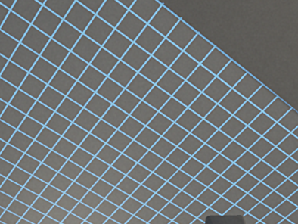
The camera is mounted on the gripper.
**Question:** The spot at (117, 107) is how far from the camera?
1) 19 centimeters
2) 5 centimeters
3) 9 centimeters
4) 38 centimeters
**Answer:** 1) 19 centimeters

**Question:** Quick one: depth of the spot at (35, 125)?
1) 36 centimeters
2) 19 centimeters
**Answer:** 2) 19 centimeters

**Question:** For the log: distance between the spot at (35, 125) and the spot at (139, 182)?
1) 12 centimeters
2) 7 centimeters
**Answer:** 2) 7 centimeters

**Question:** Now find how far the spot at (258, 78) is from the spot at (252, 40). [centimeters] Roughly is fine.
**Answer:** 2 centimeters

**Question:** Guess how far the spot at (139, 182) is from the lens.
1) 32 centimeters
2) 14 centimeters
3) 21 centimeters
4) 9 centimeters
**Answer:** 3) 21 centimeters

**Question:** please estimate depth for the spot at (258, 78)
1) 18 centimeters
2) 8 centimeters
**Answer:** 1) 18 centimeters

